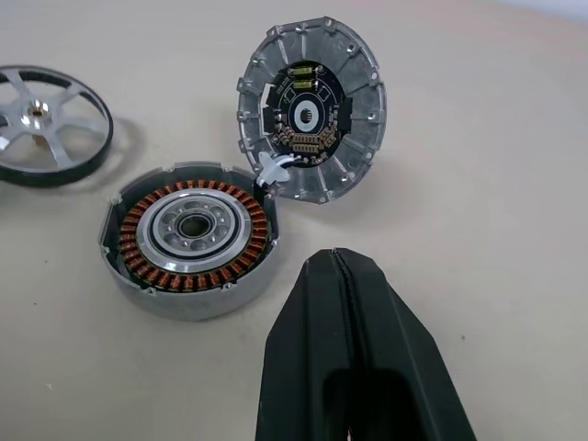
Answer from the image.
Query: Tell me how far it is between the copper-wound round motor housing at <190, 233> and the lid at <310, 112>.
[A] 0.09 m [B] 0.06 m
Result: A
Query: The copper-wound round motor housing at <190, 233> — how wide is it in reality?
[A] 0.05 m [B] 0.09 m
Result: B
Query: How far from the camera would you say the lid at <310, 112> is?
[A] 0.19 m [B] 0.09 m [C] 0.41 m
Result: A
